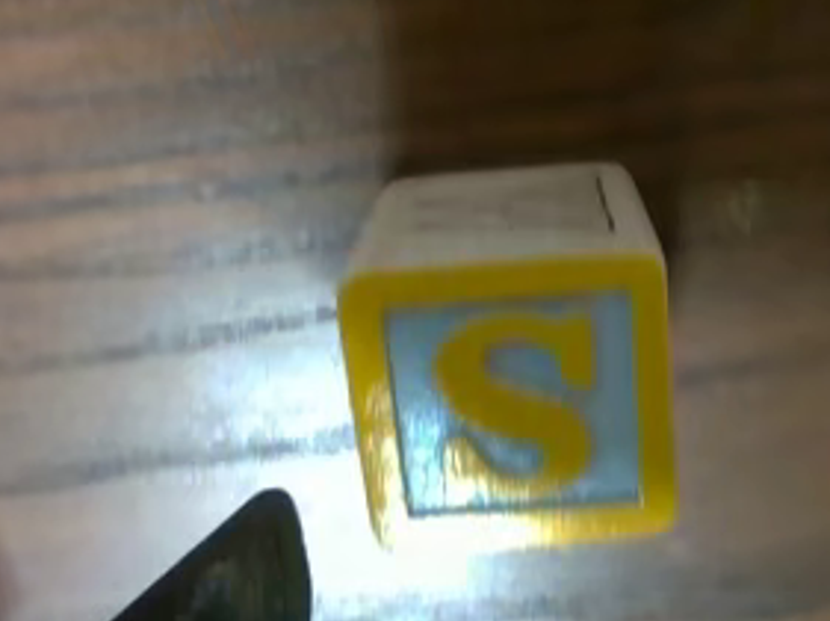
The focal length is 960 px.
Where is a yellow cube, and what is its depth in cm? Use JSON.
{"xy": [506, 282], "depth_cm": 8.6}
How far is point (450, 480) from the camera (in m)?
0.09
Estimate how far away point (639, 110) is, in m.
0.11
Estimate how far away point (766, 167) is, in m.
0.12
